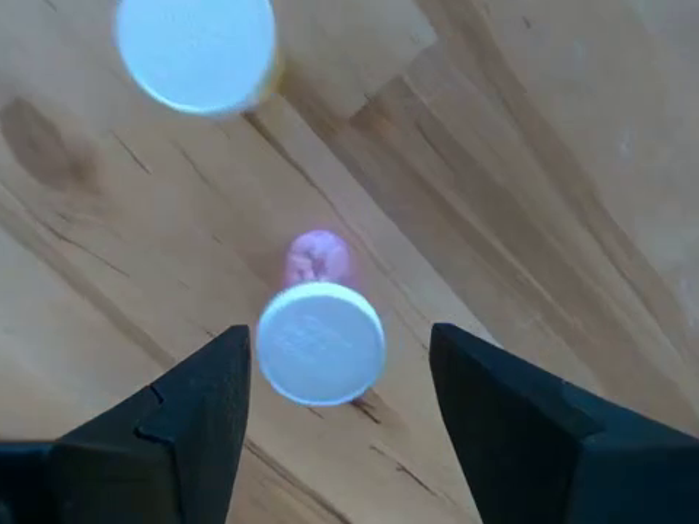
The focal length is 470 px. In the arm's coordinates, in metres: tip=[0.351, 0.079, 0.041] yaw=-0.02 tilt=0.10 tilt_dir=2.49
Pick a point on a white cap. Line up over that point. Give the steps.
White cap: pixel (321, 334)
Spot straight below the gripper: (351, 343)
Gap right in the picture ~ -0.006 m
Gap up in the picture ~ 0.008 m
Picture right, in the arm's axes = (cos(yaw), sin(yaw)) = (cos(-0.02), sin(-0.02)) = (1.000, -0.020)
Picture up, in the arm's axes = (-sin(yaw), cos(yaw)) = (0.020, 1.000)
Move = gap right * picture right + gap up * picture up = -0.006 * (1.000, -0.020) + 0.008 * (0.020, 1.000) = (-0.006, 0.008) m
Target = tip + move = (0.351, 0.079) + (-0.006, 0.008) = (0.345, 0.087) m
Length of the move = sqrt((-0.006)**2 + 0.008**2) = 0.010 m
Already lined up (within 0.02 m)? 0.010 < 0.02, so yes
